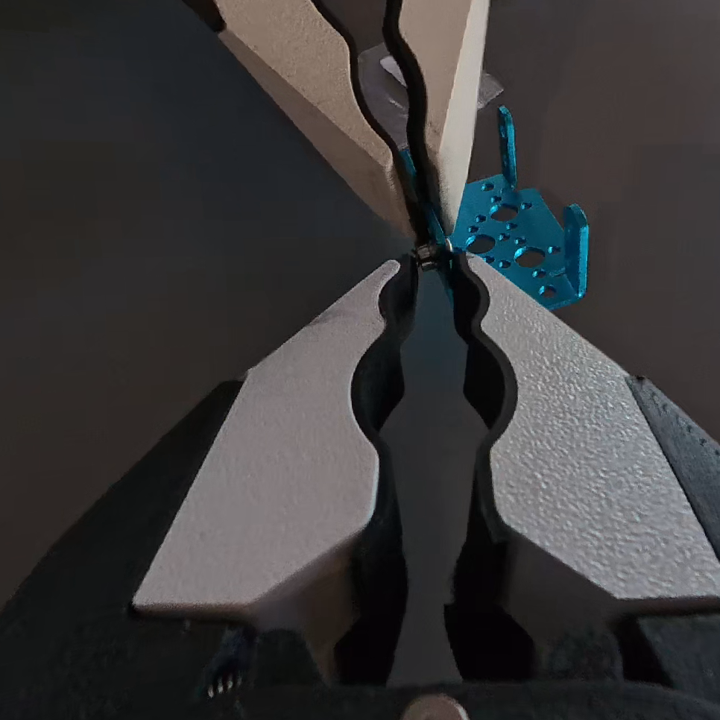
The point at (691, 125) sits 8.3 inches from the camera.
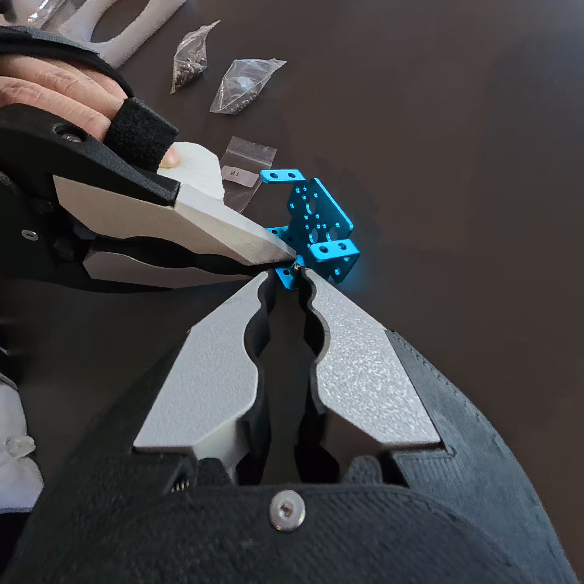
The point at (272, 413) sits 5.8 inches from the camera.
